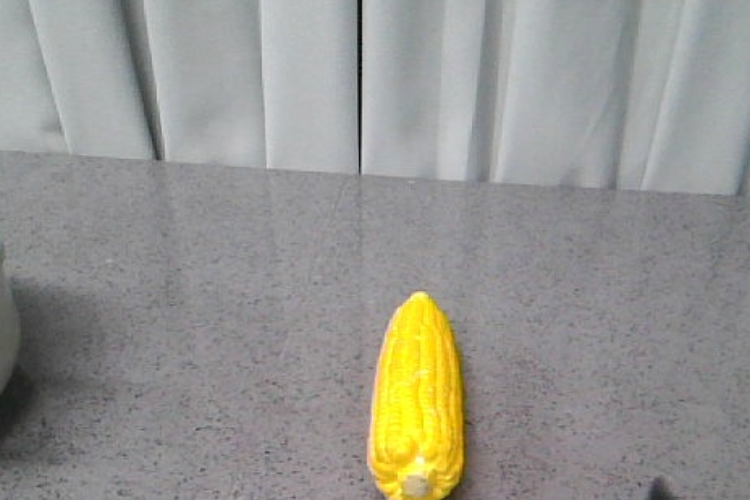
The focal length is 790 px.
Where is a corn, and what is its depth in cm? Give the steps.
Pixel: (414, 445)
Opposite edges: (372, 399), (461, 399)
Size in pixels = 461 - 372 = 89 px
True size ~ 4.7 cm
Distance = focal length * true size / size in pixels = 790 * 4.7 / 89 = 41.7 cm
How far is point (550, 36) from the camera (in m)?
0.670
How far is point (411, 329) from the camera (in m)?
0.466
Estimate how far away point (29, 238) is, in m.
0.637
